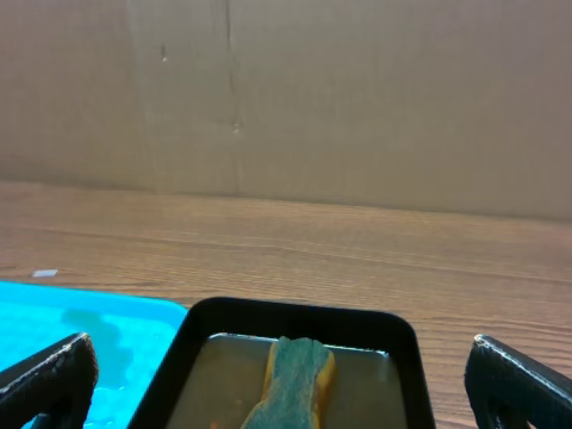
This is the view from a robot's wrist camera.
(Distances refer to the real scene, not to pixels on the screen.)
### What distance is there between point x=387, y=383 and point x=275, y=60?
About 437 mm.

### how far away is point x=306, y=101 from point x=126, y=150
Roughly 319 mm.

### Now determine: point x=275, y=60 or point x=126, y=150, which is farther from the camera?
The more distant is point x=126, y=150.

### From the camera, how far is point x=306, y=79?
About 553 mm from the camera.

